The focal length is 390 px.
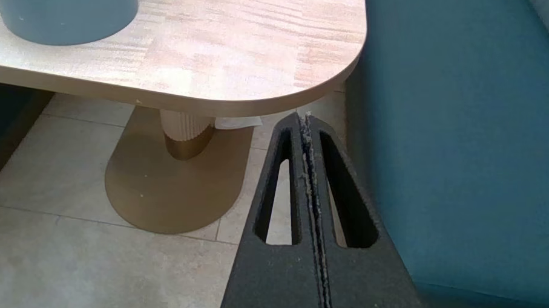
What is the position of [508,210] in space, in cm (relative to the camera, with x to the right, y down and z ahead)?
(38.9, 9.4, 65.6)

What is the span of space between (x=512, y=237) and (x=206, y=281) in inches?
25.88

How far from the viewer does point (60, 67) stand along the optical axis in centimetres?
31.4

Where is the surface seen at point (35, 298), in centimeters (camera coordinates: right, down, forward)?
(-54.6, 32.9, 87.3)

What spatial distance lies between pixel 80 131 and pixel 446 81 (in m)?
1.017

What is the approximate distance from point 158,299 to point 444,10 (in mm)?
1021

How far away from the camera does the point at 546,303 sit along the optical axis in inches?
23.30

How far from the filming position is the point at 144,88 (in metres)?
0.310

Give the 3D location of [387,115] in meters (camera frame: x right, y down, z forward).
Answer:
(0.219, -0.076, 0.765)

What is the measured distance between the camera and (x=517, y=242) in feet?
2.044

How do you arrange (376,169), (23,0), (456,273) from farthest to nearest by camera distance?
(376,169) > (456,273) > (23,0)

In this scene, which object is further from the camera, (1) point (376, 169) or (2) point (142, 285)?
(2) point (142, 285)

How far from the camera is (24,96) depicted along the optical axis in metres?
1.071

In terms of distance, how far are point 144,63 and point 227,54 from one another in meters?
0.073

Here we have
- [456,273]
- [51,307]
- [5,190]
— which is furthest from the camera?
[5,190]

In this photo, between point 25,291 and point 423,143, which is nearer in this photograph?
point 423,143

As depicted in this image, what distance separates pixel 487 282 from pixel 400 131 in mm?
288

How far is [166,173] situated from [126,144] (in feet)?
0.540

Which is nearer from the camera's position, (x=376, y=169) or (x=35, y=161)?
(x=376, y=169)

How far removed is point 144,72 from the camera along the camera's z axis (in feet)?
1.056

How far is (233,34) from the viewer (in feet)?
1.211

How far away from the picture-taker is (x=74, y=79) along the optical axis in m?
0.309

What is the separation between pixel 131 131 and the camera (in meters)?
1.200
